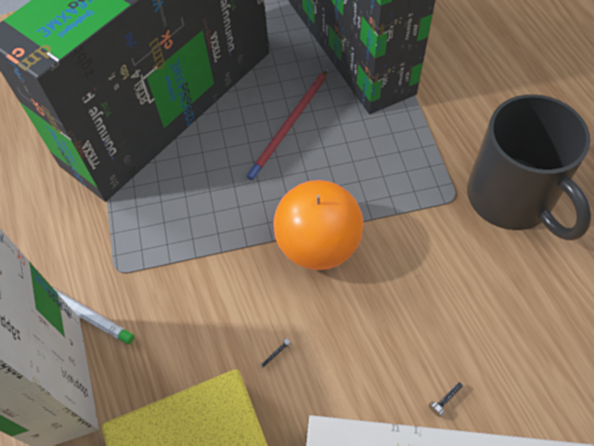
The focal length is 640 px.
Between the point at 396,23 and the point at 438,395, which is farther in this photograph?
the point at 396,23

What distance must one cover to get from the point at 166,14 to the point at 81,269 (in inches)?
8.46

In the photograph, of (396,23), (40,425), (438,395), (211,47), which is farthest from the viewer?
(211,47)

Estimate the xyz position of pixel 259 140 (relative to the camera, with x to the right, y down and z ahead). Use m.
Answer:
(-0.034, -0.074, 0.584)

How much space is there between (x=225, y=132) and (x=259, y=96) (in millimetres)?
51

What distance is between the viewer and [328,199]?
1.565ft

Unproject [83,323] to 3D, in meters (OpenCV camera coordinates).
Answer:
(-0.167, 0.079, 0.505)

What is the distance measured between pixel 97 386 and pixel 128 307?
0.065m

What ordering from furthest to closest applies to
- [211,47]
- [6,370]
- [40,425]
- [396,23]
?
[211,47] → [396,23] → [40,425] → [6,370]

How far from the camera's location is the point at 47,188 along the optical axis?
1.866ft

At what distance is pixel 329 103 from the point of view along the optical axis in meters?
0.603

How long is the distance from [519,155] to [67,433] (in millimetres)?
422

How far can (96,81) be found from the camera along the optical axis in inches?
18.35

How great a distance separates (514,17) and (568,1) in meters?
0.062

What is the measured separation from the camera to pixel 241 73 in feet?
2.021

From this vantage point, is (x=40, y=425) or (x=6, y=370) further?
(x=40, y=425)

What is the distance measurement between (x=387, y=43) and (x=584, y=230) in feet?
0.690

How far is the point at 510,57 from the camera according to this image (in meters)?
0.628

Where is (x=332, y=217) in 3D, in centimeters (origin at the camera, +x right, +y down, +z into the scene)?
(2.6, -0.4, 47.1)

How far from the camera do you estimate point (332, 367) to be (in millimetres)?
482

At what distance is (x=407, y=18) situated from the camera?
509 millimetres

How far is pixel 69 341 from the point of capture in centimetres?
45.6
